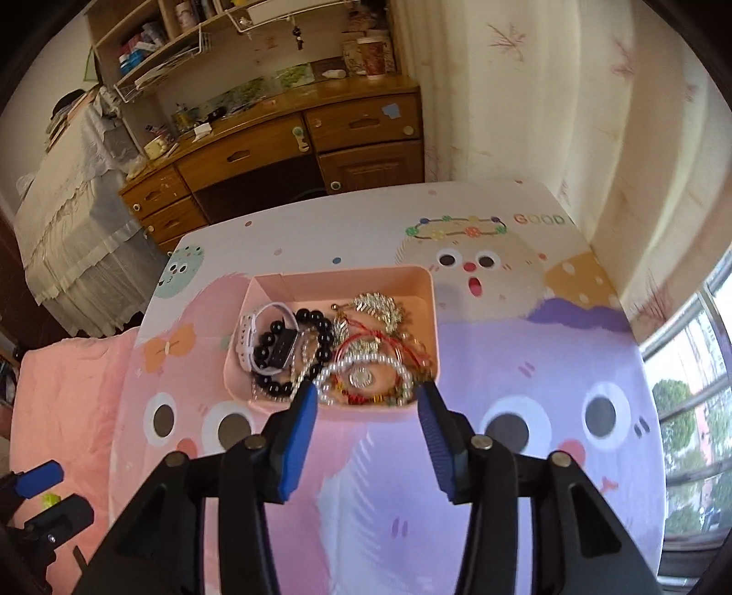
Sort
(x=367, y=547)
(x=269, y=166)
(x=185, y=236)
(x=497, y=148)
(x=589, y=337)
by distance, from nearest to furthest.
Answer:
1. (x=367, y=547)
2. (x=589, y=337)
3. (x=497, y=148)
4. (x=185, y=236)
5. (x=269, y=166)

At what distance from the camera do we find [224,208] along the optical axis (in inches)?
36.39

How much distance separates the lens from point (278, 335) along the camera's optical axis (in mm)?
278

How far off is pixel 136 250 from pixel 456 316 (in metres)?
1.373

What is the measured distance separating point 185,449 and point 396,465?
222 millimetres

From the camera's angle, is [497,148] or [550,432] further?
[497,148]

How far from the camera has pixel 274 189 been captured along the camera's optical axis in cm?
87.9

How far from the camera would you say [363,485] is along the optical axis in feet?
0.640

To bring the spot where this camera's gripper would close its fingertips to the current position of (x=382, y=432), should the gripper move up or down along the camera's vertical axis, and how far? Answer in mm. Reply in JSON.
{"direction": "down", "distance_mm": 61}

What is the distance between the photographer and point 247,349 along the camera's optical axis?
0.719 feet

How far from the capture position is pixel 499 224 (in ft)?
1.061

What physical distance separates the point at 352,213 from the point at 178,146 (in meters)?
0.965

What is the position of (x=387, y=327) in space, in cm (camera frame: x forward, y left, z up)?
(25.3, -1.8, -1.1)

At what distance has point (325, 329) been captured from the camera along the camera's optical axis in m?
0.259

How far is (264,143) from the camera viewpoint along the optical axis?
0.721 metres

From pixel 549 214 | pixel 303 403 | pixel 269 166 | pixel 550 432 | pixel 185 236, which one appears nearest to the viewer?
pixel 303 403

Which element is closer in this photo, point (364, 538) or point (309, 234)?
point (364, 538)

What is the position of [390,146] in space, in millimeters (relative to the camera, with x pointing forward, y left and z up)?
(763, -74, 530)

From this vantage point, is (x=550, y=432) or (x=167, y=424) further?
(x=167, y=424)

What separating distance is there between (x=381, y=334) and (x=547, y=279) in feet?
0.659

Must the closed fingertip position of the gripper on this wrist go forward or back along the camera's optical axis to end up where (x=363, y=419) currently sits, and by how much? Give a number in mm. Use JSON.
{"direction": "forward", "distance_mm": 82}

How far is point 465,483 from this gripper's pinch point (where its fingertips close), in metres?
0.072

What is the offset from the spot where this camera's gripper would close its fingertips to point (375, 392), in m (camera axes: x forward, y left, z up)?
(0.105, -0.006, -0.029)

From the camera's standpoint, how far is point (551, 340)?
0.230 m

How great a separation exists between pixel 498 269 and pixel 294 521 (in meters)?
0.324

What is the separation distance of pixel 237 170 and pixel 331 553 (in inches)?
39.90

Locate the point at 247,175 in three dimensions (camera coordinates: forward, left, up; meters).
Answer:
(0.823, 0.416, 0.487)
